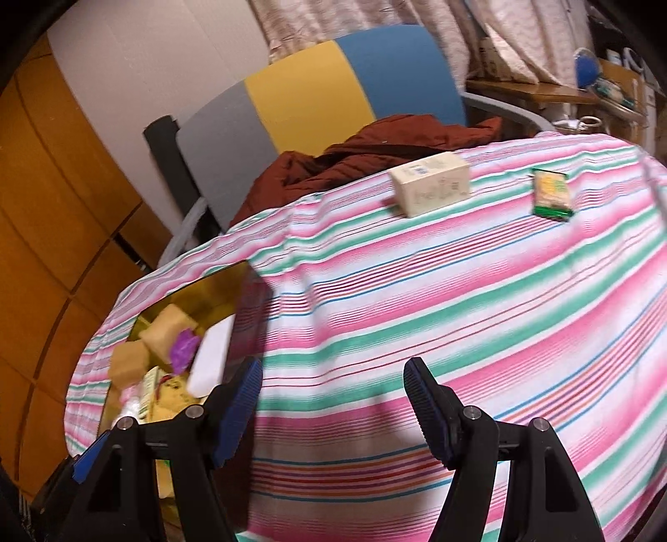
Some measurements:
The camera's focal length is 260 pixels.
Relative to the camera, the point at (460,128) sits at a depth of 18.5 in.
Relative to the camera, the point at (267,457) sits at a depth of 6.8 in.
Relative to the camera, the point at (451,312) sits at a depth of 7.8 in.
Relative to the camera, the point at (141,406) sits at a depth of 8.7 in.
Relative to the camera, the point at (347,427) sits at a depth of 6.7 in.
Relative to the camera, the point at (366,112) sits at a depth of 29.2 in.
